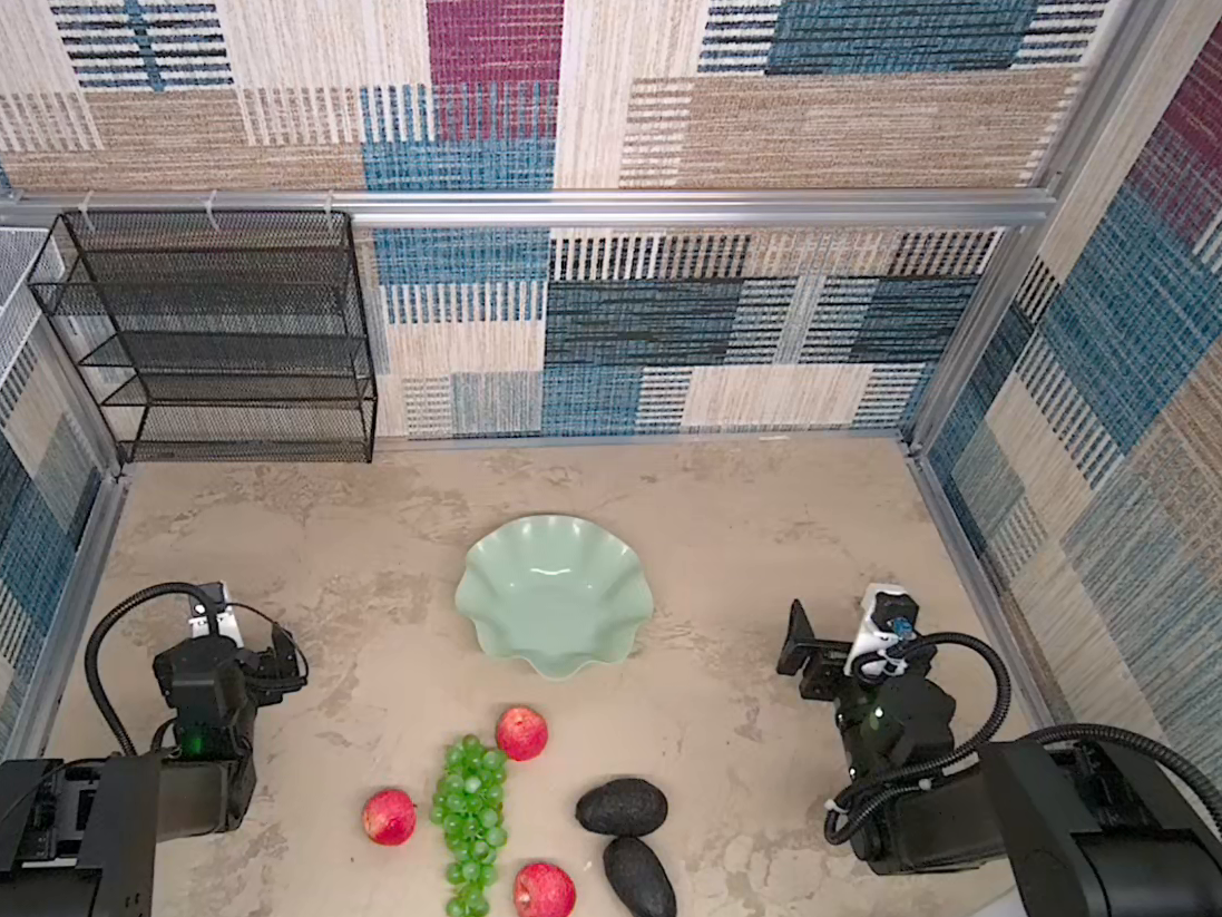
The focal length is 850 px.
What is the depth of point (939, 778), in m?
0.686
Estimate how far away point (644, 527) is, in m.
1.158
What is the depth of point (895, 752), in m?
0.710
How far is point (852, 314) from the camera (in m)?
1.125
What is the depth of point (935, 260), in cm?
105.9
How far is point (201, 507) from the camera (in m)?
1.174
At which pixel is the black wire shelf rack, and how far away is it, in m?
(199, 337), 1.129 m
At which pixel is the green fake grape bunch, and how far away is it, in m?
(470, 802), 0.851 m
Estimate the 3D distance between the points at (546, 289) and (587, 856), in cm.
67.8
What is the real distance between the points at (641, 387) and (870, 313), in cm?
31.4
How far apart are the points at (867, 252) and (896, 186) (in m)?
0.090
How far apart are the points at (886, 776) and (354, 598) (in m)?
0.627
